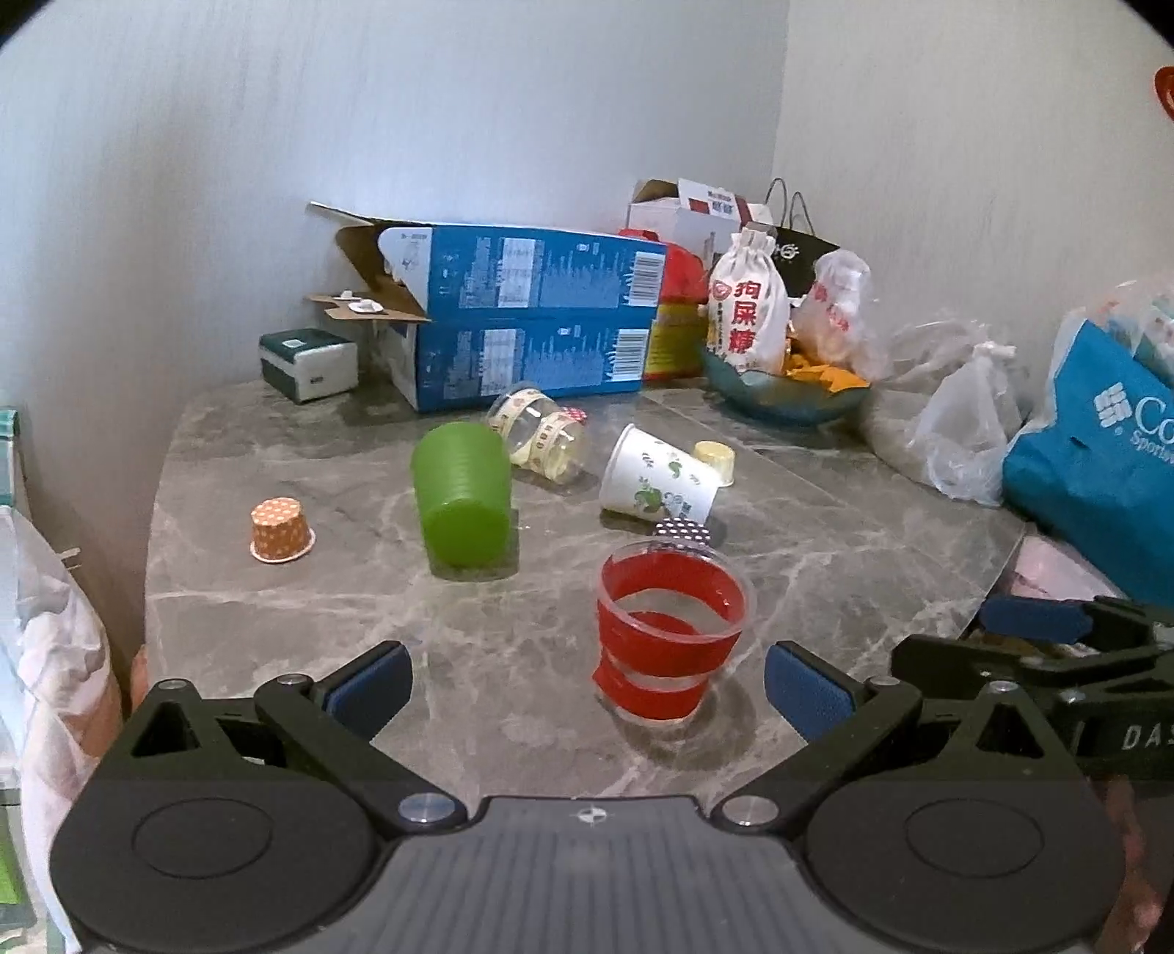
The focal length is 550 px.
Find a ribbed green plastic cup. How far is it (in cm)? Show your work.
Location: (458, 461)
Edge pixels: (417, 501), (510, 488)
Size in the image = √((510 - 417)² + (501 - 488)²) = 94 px
Real size ≈ 6.1 cm
Depth = focal length · real size / size in the image = 550 · 6.1 / 94 = 35.7 cm
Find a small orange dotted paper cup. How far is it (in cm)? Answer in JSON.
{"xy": [283, 534], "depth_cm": 32.5}
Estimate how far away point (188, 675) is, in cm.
23.4
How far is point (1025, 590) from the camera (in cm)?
49.6
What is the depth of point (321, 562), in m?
0.336
